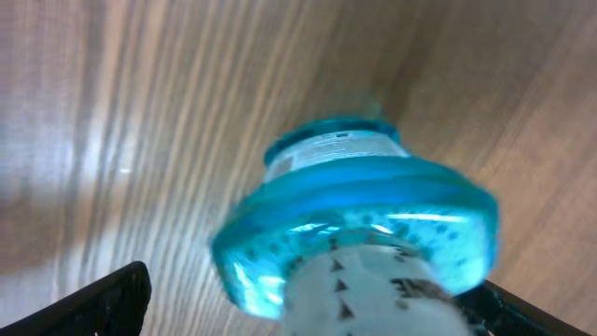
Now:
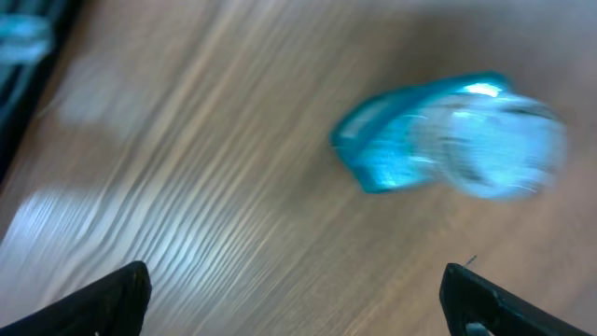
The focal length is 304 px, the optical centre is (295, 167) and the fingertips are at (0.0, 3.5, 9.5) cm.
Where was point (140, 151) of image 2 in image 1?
[77, 213]
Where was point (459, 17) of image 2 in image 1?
out of view
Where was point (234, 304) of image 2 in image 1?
out of view
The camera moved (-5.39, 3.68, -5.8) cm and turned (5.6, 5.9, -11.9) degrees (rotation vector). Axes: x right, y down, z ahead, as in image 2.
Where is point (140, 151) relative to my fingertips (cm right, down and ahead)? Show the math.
In image 1: (77, 213)
Lens distortion: small
With the camera's turn undone = (77, 213) rotated by (-5.6, -5.9, 11.9) degrees = (14, 195)
Parallax in x = 14 - 140 = -126 px
Pixels from centre = 14 - 295 = -281 px
Depth = (focal length * move right - pixels from centre * move ahead) / parallax = (304 * (-5.39) - (-281) * (-5.8)) / (-126) = (-1638.56 - 1629.8) / (-126) = -3268.36 / (-126) = 25.9 cm
Right of the camera = (x - centre x) * depth / focal length = (140 - 295) * 25.9 / 304 = -13.2 cm
Down from the camera = (y - centre y) * depth / focal length = (151 - 167) * 25.9 / 304 = -1.4 cm
From the fingertips = (right, down, depth) - fingertips = (-13.2, -1.4, 25.9) - (0.0, 3.5, 9.5) = (-13.2, -4.9, 16.4) cm
Between the fingers? no
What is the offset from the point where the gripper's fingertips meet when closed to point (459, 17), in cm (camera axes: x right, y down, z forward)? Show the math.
In image 1: out of view, so can't triangulate
Estimated depth ~ 23.7 cm
Right of the camera ~ 13.0 cm
Down from the camera ~ -11.9 cm
From the fingertips = (right, down, depth) - fingertips = (13.0, -11.9, 23.7) - (0.0, 3.5, 9.5) = (13.0, -15.4, 14.2) cm
Between the fingers? no
